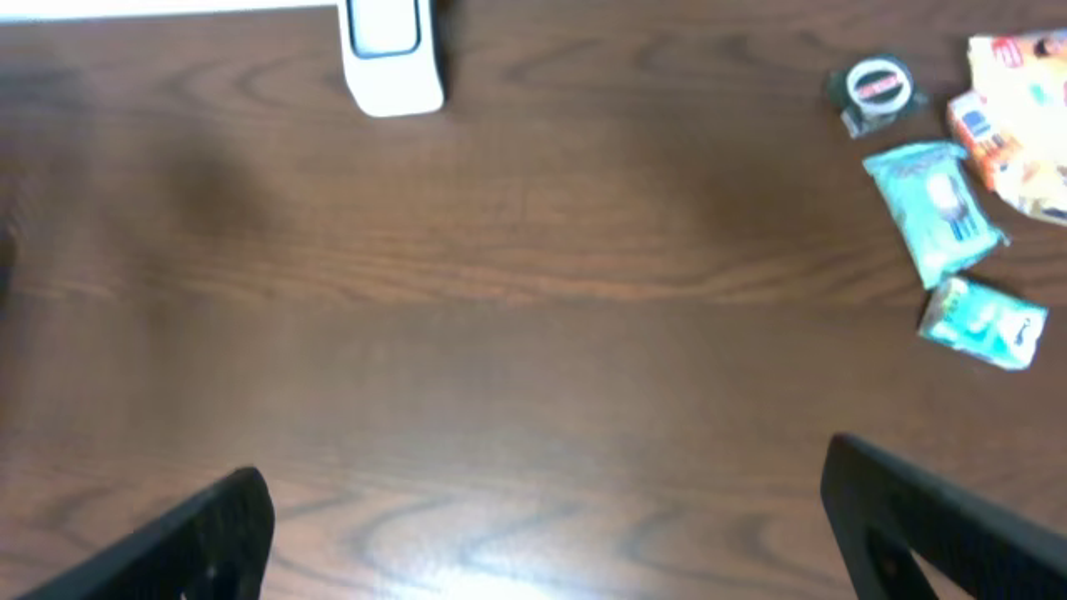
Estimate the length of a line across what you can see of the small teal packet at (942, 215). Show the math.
True size ≈ 11.9 cm
Opposite edges: (909, 146), (967, 266)
Size in pixels = √((967 - 909)² + (266 - 146)²) = 133 px
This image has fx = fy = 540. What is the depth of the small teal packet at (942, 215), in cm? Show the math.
Depth = focal length × true size / size in pixels = 540 × 11.9 / 133 = 48.3 cm
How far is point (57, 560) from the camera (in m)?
0.498
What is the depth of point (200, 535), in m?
0.075
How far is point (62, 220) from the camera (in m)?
0.590
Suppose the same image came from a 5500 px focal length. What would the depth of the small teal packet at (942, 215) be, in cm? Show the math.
Depth = focal length × true size / size in pixels = 5500 × 11.9 / 133 = 492.1 cm
